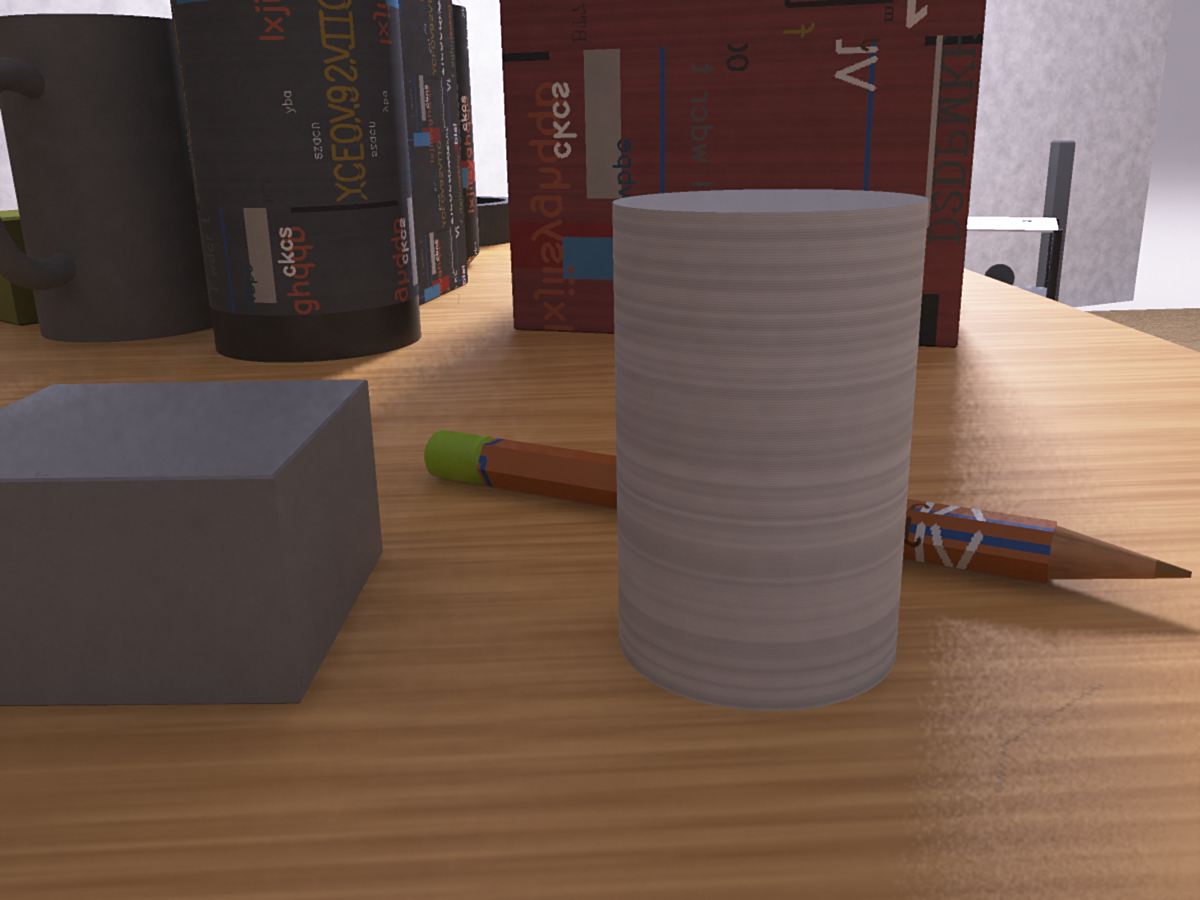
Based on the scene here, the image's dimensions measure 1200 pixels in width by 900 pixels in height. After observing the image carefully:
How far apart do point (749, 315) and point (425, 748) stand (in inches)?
2.49

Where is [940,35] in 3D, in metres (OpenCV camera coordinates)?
(0.099, -0.121, 0.307)

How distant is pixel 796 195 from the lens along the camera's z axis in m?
0.137

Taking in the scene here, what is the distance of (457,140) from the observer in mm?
462

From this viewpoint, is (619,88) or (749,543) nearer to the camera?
(749,543)

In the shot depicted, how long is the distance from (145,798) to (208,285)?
0.835 ft

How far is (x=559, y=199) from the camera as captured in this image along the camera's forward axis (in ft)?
1.166

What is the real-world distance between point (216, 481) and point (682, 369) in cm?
5.7

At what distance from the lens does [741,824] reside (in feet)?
0.362

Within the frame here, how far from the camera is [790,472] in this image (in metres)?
0.122

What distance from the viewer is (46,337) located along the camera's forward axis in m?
0.376

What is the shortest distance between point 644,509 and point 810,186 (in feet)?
0.741

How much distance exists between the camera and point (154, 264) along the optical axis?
367 mm

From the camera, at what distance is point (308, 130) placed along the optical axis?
31.1 cm

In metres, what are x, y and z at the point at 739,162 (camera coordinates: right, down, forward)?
(0.044, -0.091, 0.334)

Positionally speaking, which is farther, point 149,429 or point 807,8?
point 807,8

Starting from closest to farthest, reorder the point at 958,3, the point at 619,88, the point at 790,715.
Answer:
the point at 790,715 → the point at 958,3 → the point at 619,88
